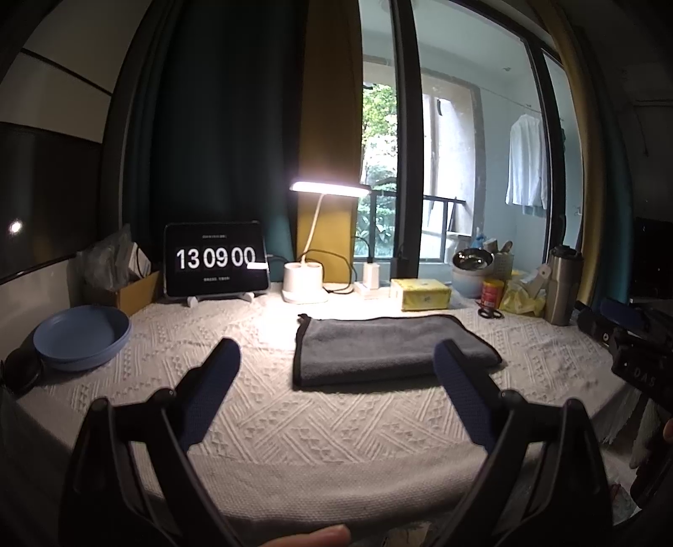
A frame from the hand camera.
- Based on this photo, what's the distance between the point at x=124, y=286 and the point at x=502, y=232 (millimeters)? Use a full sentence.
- From the point at x=124, y=286 to the point at x=502, y=232 it is 2882 millimeters.
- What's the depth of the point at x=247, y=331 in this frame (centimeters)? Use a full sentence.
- The range from the camera to the point at x=247, y=331 is 41.6 centimeters.
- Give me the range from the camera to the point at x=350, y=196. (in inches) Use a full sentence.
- Along the camera's viewing axis, the point at x=350, y=196 is 23.5 inches out.
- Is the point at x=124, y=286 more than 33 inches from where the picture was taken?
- nope
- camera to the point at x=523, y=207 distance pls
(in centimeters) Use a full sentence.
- Along the camera's viewing axis, the point at x=523, y=207 is 175.4 centimeters out.
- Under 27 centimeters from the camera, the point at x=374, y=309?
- nope
